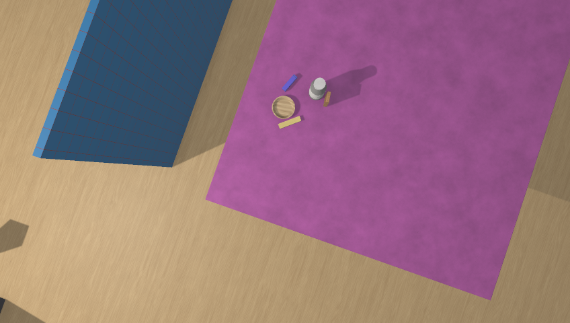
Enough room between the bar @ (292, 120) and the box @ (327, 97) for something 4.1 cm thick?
yes
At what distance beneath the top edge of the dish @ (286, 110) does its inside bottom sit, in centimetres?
0.9 cm
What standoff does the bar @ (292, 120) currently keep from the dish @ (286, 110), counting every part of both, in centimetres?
0.6 cm
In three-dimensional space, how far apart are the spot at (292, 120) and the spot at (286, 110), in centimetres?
3.6 cm
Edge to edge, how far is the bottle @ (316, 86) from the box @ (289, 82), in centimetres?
4.7 cm
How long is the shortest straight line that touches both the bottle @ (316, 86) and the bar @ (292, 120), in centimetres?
6.2 cm
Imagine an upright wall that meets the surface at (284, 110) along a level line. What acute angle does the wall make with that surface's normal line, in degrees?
0 degrees
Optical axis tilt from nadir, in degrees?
2 degrees
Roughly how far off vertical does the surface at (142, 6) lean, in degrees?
0 degrees
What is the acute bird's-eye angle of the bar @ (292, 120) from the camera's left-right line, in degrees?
21 degrees
